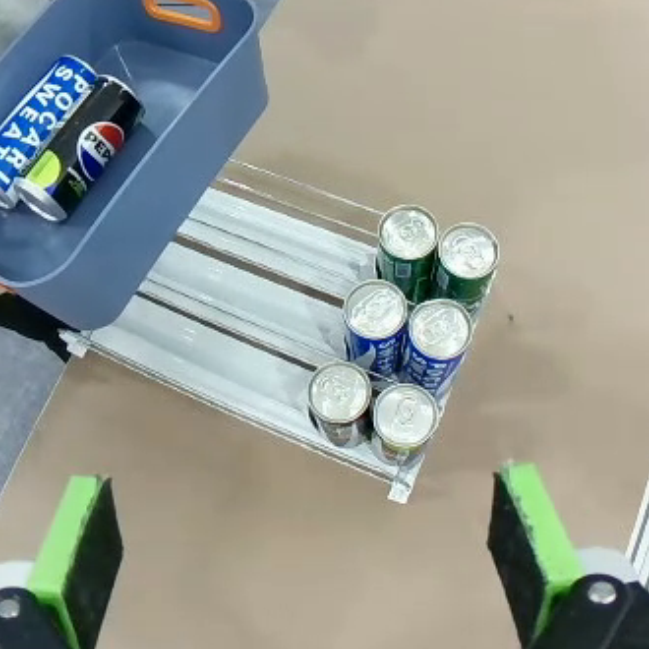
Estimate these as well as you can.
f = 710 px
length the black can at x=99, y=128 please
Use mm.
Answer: about 121 millimetres
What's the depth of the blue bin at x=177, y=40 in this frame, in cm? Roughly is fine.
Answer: about 60 centimetres
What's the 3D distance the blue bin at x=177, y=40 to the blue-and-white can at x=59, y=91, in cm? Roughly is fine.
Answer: about 12 centimetres
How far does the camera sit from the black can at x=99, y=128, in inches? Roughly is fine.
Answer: about 21 inches
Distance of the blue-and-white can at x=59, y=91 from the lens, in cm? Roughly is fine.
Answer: about 54 centimetres
